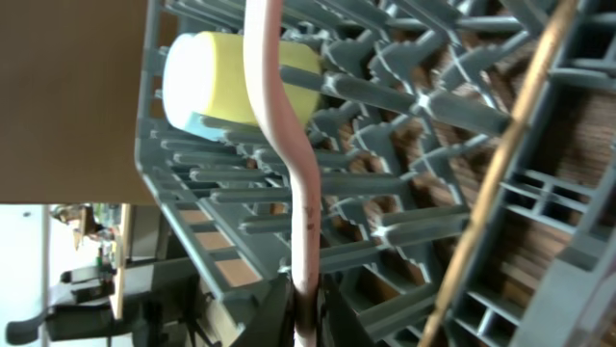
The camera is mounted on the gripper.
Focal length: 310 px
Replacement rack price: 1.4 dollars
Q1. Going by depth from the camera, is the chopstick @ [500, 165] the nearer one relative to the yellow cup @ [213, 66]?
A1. Yep

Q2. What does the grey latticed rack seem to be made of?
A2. Plastic

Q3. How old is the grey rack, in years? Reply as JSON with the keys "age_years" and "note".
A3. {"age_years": null, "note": "The rack's age can't be told from the photo."}

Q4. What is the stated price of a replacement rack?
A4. The stated price of a replacement rack is 1.4 dollars.

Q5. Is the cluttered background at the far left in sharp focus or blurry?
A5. The background at the far left is blurry.

